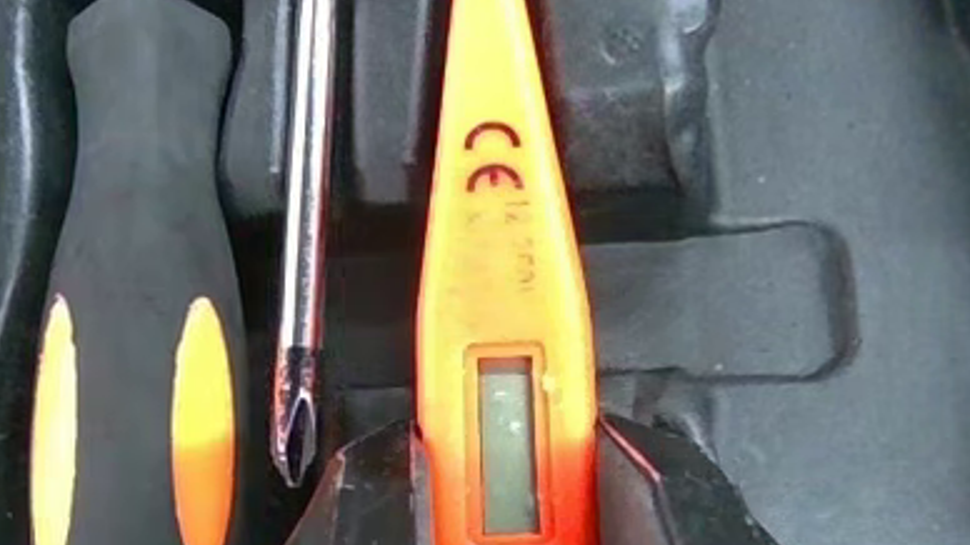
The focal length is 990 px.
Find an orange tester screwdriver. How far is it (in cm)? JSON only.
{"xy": [503, 473], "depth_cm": 9.0}
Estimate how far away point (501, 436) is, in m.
0.091
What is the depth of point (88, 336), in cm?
10.4
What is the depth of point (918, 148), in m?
0.112
